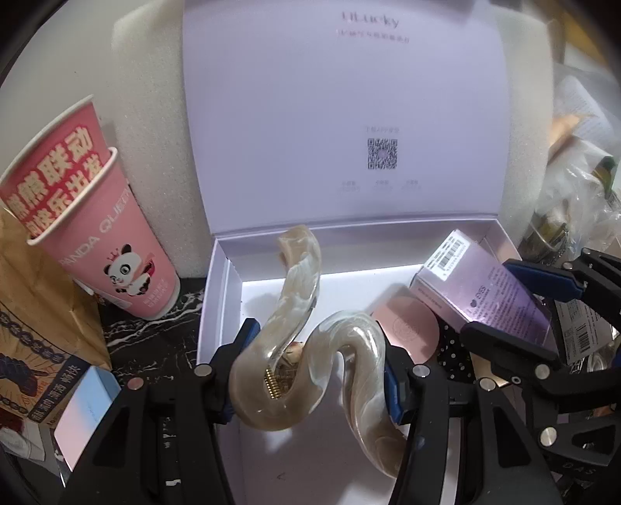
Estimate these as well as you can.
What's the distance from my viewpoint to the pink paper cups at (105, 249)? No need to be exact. 4 inches.
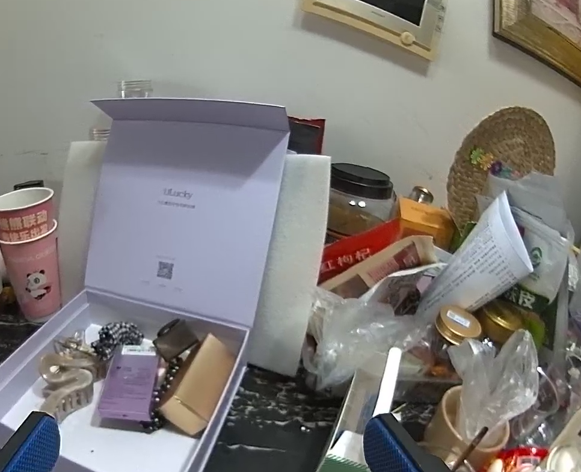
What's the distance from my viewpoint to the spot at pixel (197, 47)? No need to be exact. 22 inches.
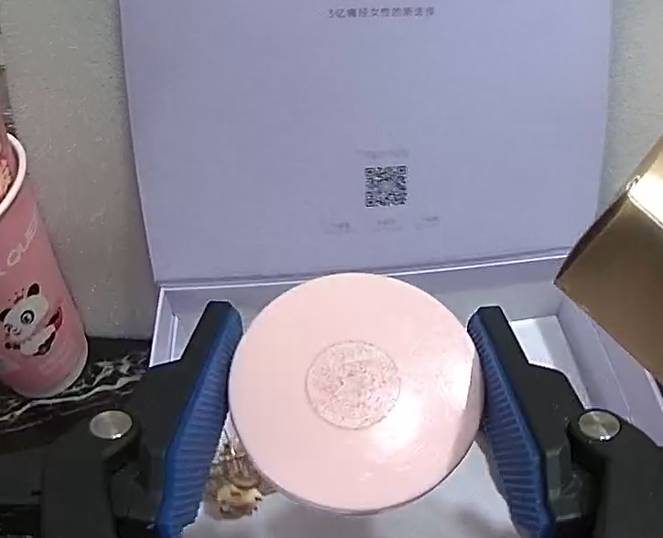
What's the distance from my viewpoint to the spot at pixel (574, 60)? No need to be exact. 9 inches.
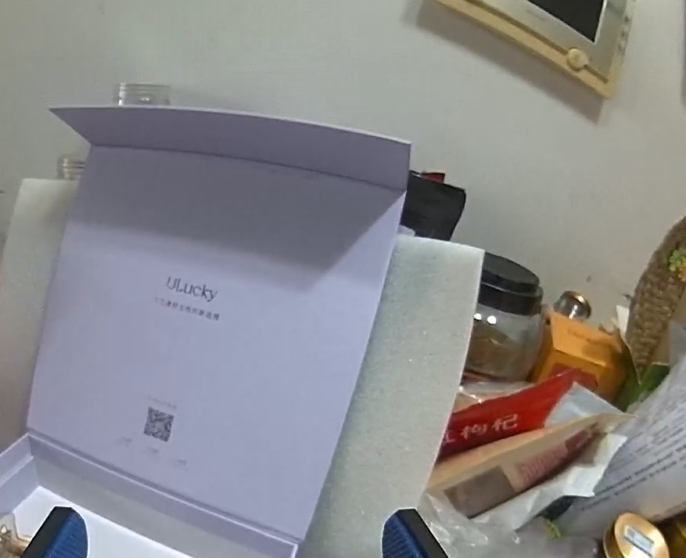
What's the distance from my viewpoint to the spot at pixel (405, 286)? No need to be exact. 11 inches.
